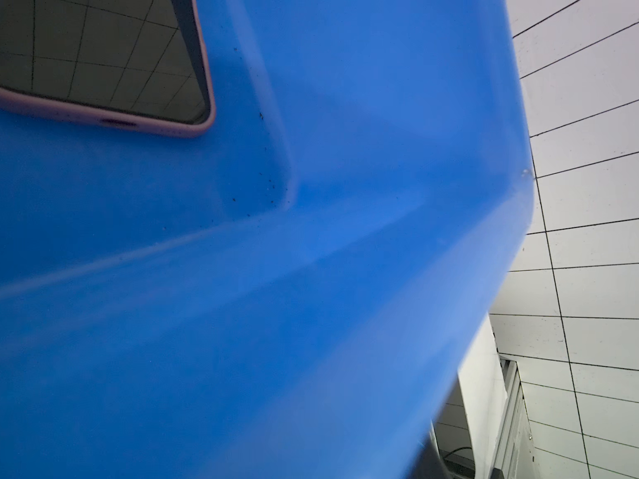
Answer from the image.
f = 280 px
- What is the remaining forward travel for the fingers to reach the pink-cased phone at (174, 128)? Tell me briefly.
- Something like 0.060 meters.
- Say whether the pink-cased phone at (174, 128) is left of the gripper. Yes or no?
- Yes
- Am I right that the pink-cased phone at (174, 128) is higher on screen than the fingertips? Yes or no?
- Yes.
